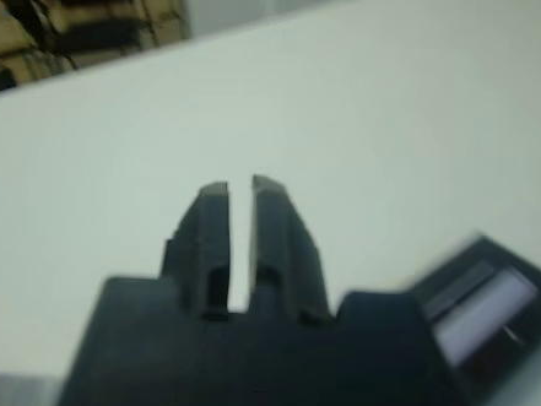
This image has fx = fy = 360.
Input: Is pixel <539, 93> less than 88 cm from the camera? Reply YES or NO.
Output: YES
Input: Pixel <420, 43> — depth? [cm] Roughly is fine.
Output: 49 cm
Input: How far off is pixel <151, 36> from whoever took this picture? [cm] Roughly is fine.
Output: 245 cm
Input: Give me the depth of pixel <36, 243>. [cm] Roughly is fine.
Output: 24 cm
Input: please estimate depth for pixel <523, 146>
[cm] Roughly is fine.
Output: 30 cm
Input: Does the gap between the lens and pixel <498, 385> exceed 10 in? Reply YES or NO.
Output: NO
